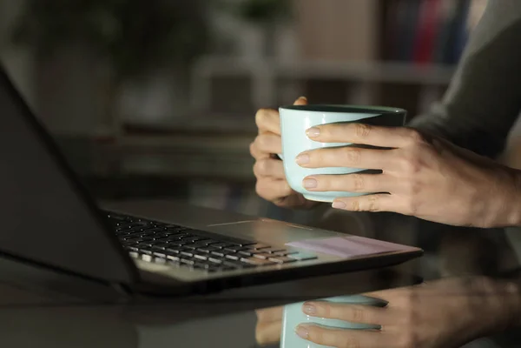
Q1. The coffee mug at 304,143: how wide (centimeters)?
A1. 11.0 cm

Q2. Longest visible extent of the mug rim (centimeters)?
A2. 11.6 cm

Q3. What is the maximum extent of the laptop trackpad (centimeters)?
A3. 10.6 cm

